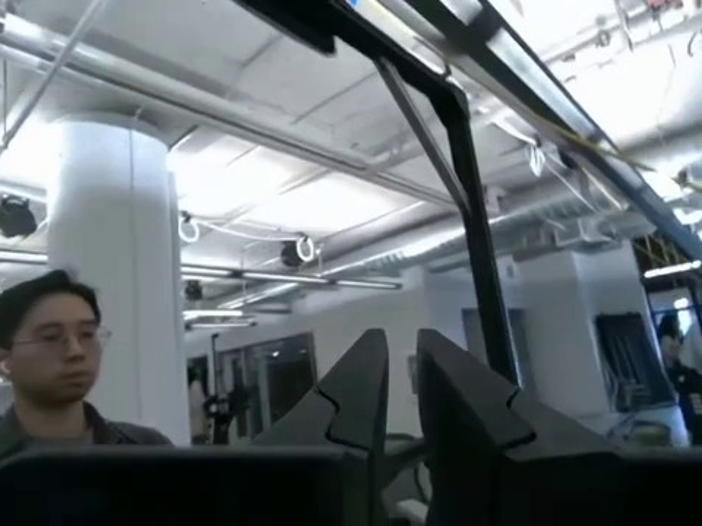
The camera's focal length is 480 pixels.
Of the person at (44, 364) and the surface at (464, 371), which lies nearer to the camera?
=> The surface at (464, 371)
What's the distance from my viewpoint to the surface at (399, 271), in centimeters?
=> 529.1 cm
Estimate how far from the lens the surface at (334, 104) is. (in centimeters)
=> 308.7 cm
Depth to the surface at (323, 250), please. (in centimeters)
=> 530.2 cm
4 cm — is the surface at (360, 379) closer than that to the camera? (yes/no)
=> No
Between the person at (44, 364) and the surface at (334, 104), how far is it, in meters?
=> 2.621 m
